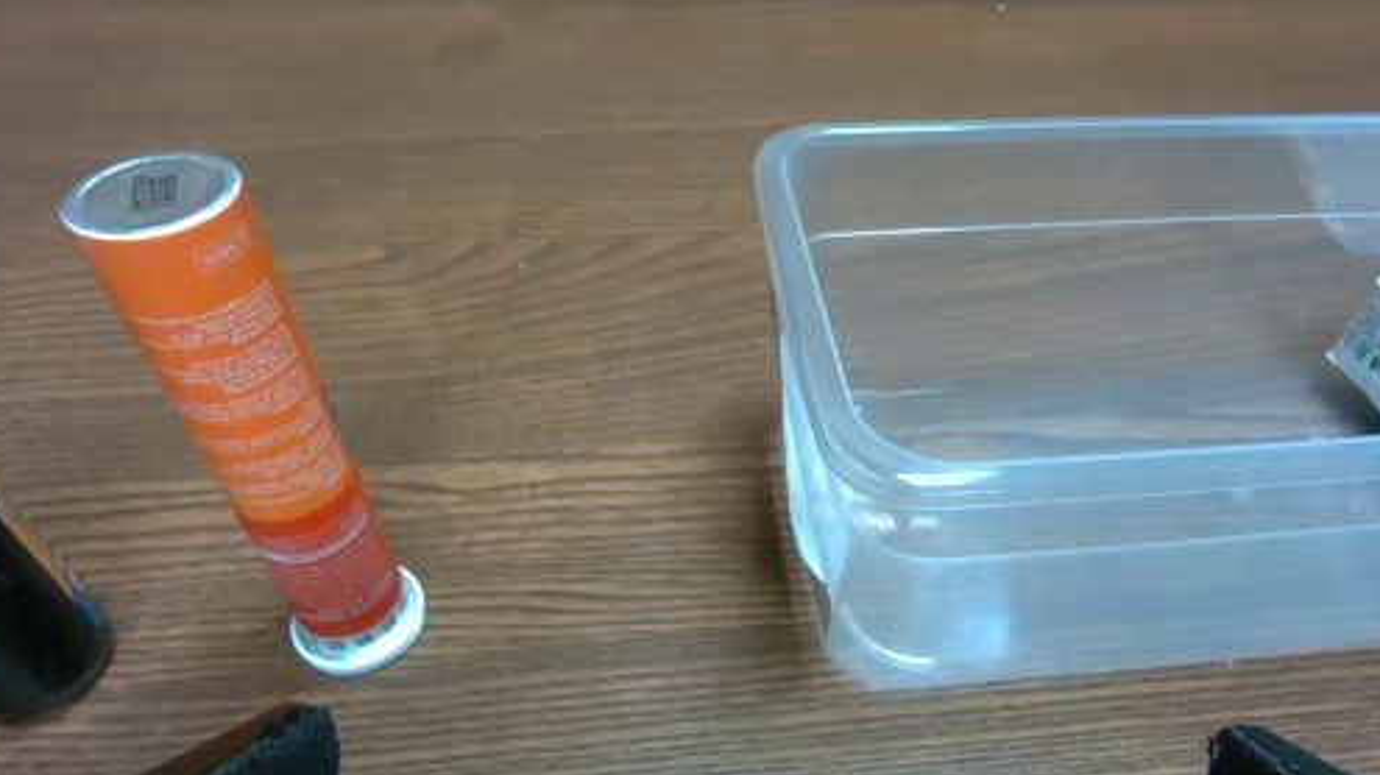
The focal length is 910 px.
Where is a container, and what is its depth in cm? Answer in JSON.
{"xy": [1108, 492], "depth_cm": 18.1}
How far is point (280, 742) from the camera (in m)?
0.085
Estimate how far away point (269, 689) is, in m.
0.234
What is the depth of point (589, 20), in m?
0.526
